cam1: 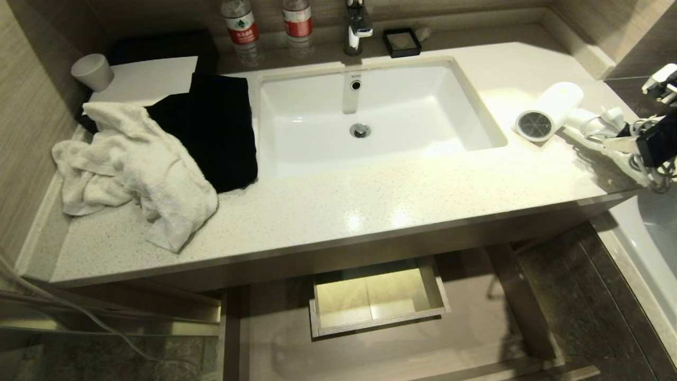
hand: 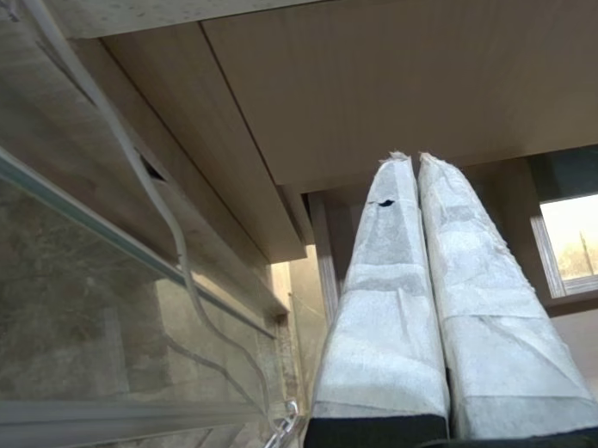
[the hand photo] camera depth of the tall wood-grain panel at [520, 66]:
16.0 in.
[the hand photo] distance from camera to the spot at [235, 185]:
21.9 in.
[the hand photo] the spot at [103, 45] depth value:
12.9 in.
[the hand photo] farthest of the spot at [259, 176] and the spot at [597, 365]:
The spot at [597, 365].
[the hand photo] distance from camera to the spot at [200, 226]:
20.1 in.
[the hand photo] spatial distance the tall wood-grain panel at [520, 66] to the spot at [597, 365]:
19.0 in.
